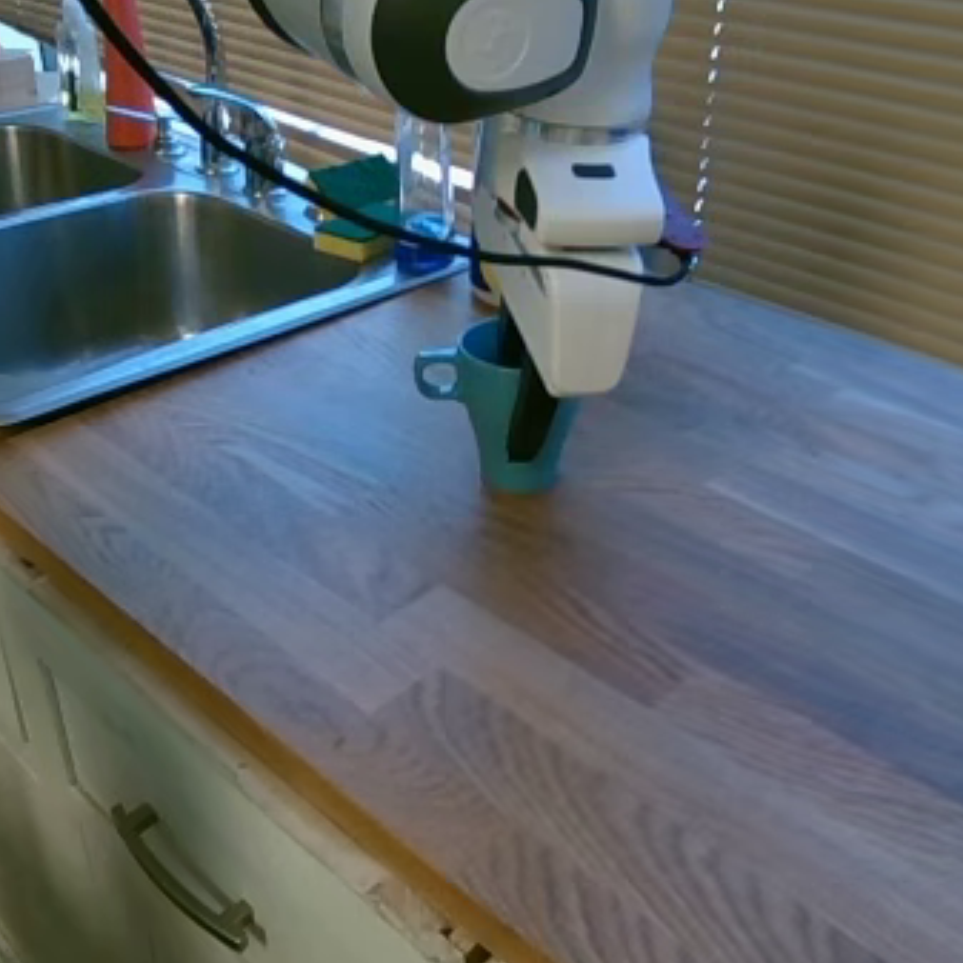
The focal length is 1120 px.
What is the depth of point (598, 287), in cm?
54.2
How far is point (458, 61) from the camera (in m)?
0.470
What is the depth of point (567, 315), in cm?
54.4
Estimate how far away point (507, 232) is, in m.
0.641
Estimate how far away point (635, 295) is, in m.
0.547
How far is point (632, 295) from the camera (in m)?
0.547
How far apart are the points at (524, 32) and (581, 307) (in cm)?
13.0
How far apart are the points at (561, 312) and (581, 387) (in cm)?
4.3
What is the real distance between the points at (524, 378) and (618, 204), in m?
0.136
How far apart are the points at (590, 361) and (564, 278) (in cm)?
4.5
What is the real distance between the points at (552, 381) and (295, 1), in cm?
21.6
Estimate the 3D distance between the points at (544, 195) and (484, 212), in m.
0.163
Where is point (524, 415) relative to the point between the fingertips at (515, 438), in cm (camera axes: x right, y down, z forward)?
0.2, -1.2, -5.2
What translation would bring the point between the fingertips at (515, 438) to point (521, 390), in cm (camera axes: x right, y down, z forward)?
0.0, -2.6, -5.8
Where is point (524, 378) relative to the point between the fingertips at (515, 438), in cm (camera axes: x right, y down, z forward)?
0.1, -3.2, -6.5
